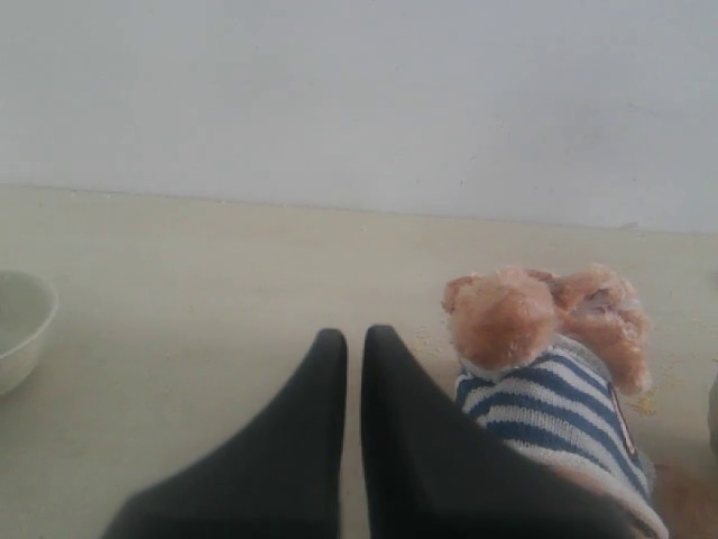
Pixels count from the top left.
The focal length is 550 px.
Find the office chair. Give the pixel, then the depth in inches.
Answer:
I can't tell, because I don't see any office chair.
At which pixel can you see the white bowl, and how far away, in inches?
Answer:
(17,326), 16.5 in
